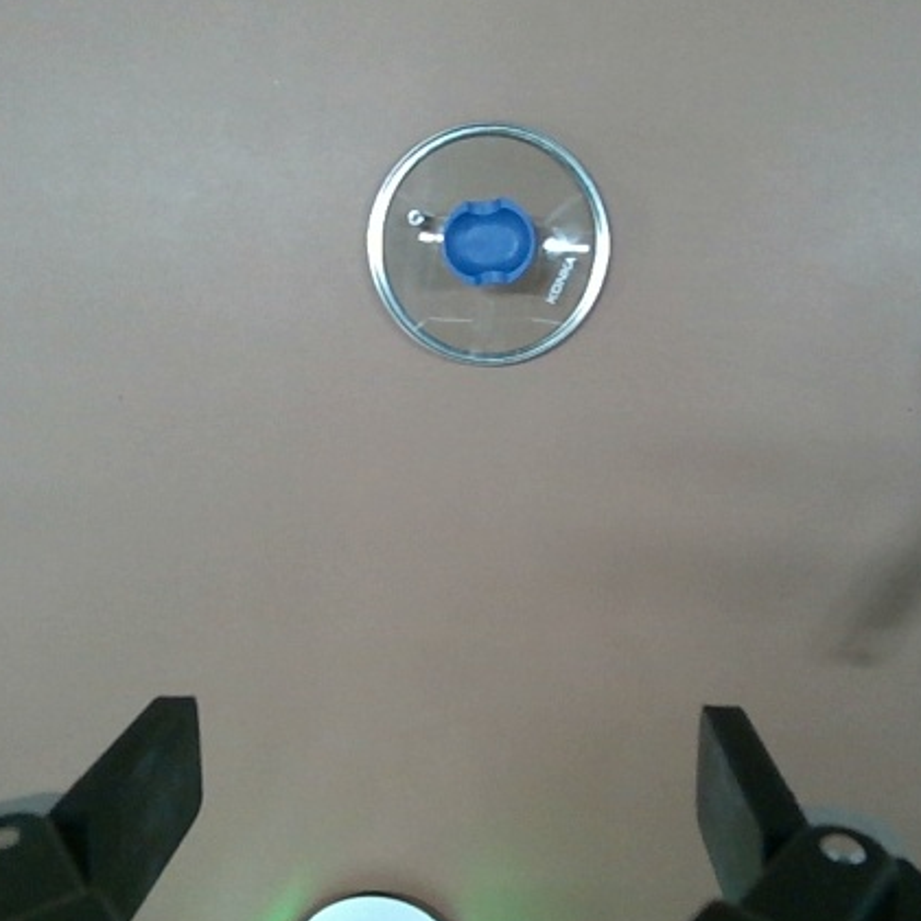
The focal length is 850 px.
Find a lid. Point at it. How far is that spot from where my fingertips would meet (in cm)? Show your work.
Where the fingertips would meet: pixel (450, 754), depth ≈ 16.4 cm
Lid: pixel (488, 222), depth ≈ 56.6 cm
Forward = object depth - fingertip depth = 56.6 - 16.4 = 40.2 cm
Right of the fingertips ≈ 0.1 cm
Down from the fingertips ≈ -20.3 cm
Total distance = √(forward² + right² + down²) = √(40.2² + 0.1² + (-20.3)²) = 45.0 cm
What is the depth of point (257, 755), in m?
0.687
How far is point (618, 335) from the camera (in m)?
0.630
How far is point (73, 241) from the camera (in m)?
0.622
